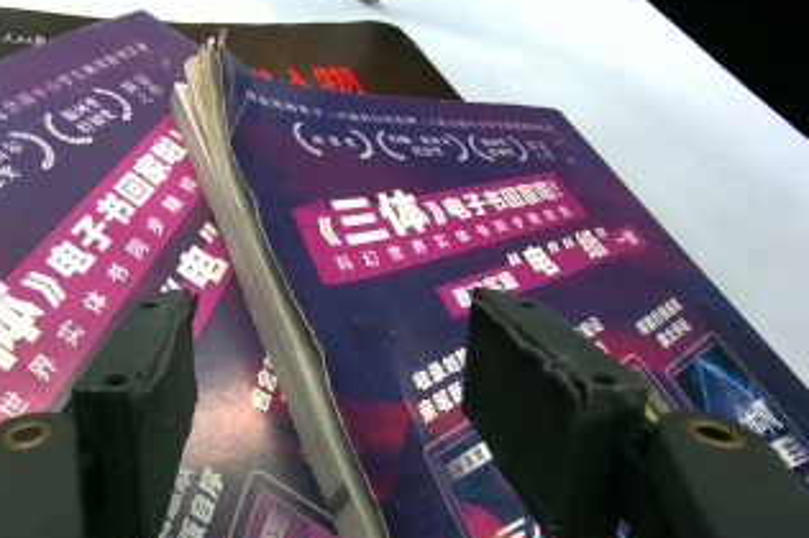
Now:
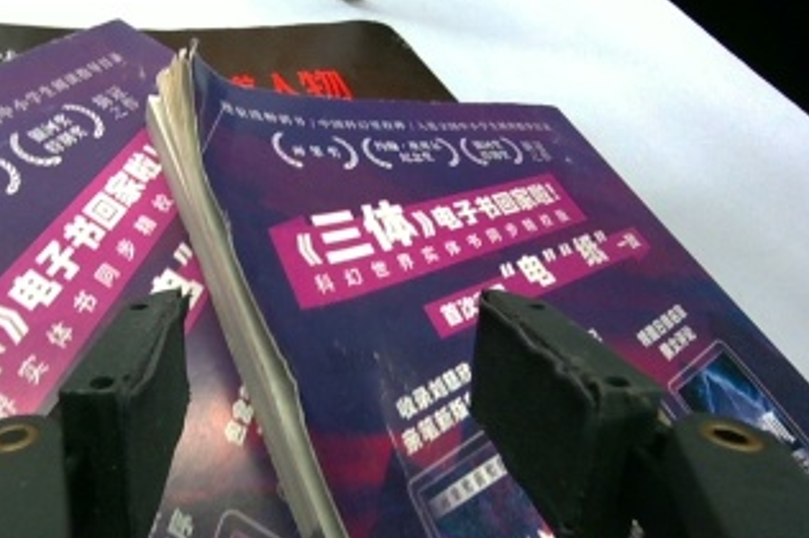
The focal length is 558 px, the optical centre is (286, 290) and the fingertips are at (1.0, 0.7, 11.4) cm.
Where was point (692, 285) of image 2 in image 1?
[687, 281]
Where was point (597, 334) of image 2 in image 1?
[598, 322]
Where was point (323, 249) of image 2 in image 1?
[343, 232]
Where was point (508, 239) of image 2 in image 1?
[514, 230]
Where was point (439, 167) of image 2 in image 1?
[449, 161]
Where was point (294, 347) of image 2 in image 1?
[318, 319]
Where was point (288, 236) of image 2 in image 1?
[309, 218]
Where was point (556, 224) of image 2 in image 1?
[560, 219]
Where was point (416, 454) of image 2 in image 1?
[431, 423]
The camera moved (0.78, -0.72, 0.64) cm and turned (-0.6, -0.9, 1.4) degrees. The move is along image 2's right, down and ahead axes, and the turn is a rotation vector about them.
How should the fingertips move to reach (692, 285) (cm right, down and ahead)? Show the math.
Same point in image 1: (687, 281)
Lens distortion: small
Corrected for the turn = (687, 281) rotated by (0.6, 0.9, -1.4) degrees = (700, 265)
Disparity in y = 265 - 285 = -20 px
Pixels from centre = 265 - 290 = -25 px
Depth = (focal length × move down - pixels from centre × move ahead) / disparity = (558 × (-0.72) - (-25) × 0.64) / (-20) = (-401.76 - (-16)) / (-20) = -385.76 / (-20) = 19.3 cm
Right of the camera ≈ 14.2 cm
Down from the camera ≈ -0.2 cm
From the fingertips = (right, down, depth) - fingertips = (14.2, -0.2, 19.3) - (1.0, 0.7, 11.4) = (13.2, -0.9, 7.9) cm
Between the fingers? no
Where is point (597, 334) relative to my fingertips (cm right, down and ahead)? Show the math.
Same point in image 1: (598, 322)
Lens distortion: small
Corrected for the turn = (598, 322) rotated by (0.6, 0.9, -1.4) degrees = (610, 309)
Disparity in y = 309 - 334 = -25 px
Pixels from centre = 309 - 290 = 19 px
Depth = (focal length × move down - pixels from centre × move ahead) / disparity = (558 × (-0.72) - 19 × 0.64) / (-25) = (-401.76 - 12.16) / (-25) = -413.92 / (-25) = 16.6 cm
Right of the camera = (x - centre x) × depth / focal length = (597 - 286) × 16.6 / 558 = 9.3 cm
Down from the camera = (y - centre y) × depth / focal length = (334 - 290) × 16.6 / 558 = 1.3 cm
From the fingertips = (right, down, depth) - fingertips = (9.3, 1.3, 16.6) - (1.0, 0.7, 11.4) = (8.3, 0.6, 5.2) cm
Between the fingers? no
